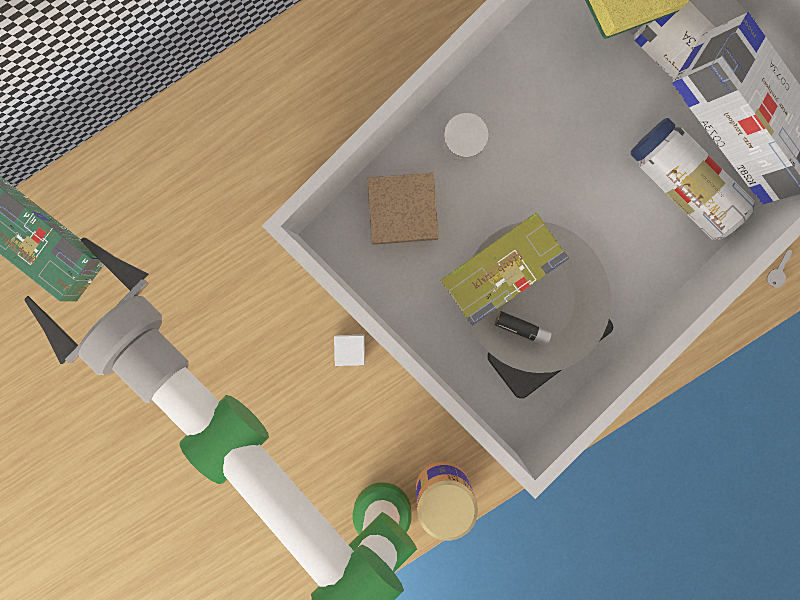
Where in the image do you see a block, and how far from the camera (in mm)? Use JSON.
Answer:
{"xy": [349, 350], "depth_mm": 1122}

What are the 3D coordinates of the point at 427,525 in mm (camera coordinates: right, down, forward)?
(30, 245, 1037)

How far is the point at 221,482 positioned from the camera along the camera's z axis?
2.747 feet

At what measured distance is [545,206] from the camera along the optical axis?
1.151 meters

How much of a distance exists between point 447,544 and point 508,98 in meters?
1.071

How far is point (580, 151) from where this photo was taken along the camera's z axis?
1150 mm

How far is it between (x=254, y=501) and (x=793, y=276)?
719mm

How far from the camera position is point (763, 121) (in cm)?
99.5

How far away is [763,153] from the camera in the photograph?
40.15 inches

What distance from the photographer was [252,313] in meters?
1.156

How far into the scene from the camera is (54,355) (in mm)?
1157

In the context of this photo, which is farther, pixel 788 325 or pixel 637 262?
pixel 788 325

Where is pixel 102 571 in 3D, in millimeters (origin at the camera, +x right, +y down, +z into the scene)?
(-362, 331, 1160)

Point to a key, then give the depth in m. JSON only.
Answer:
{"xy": [778, 272], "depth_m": 1.151}

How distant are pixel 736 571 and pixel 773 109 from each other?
1.219m

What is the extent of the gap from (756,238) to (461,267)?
33.2 cm

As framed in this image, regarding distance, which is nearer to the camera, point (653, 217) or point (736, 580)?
point (653, 217)

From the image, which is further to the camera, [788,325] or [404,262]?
[788,325]

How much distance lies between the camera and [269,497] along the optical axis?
0.809 m
